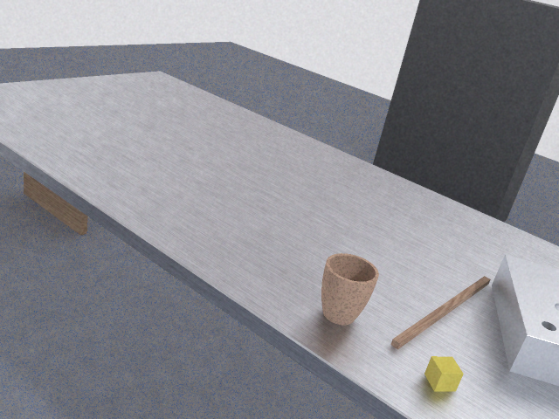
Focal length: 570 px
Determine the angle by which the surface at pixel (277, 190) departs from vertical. Approximately 90 degrees.
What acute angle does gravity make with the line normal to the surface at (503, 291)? Approximately 90 degrees.
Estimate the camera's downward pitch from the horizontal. Approximately 26 degrees.
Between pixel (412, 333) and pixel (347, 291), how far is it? Approximately 11.3 cm.
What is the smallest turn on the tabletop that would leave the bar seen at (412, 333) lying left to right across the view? Approximately 46 degrees.
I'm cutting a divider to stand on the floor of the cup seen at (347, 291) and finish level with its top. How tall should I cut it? Approximately 7.3 cm.
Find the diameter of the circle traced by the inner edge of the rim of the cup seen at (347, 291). Approximately 6.1 cm.
